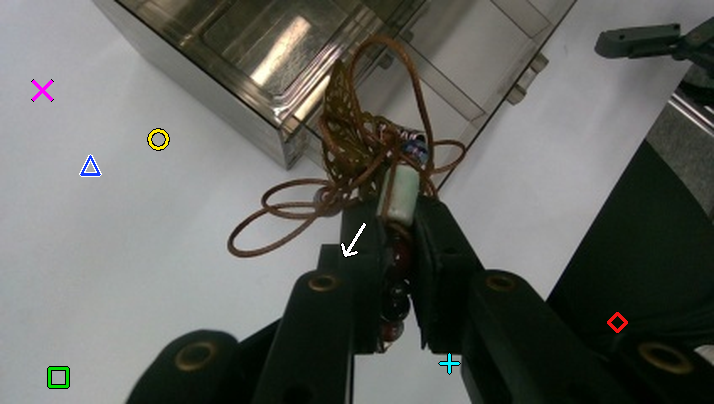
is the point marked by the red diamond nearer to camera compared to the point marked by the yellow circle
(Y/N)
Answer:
N
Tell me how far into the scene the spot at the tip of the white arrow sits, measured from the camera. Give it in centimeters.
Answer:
Depth: 7.9 cm.
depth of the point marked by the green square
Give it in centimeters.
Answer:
Estimated at 23.0 cm.
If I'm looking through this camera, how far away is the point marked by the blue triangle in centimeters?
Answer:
24.3 cm from the camera.
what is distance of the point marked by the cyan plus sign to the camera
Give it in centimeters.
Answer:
Looks like 27.1 cm.
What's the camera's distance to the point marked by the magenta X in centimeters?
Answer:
Depth: 24.2 cm.
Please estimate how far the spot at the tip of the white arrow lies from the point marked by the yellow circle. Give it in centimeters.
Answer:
It comes to 22.5 cm.
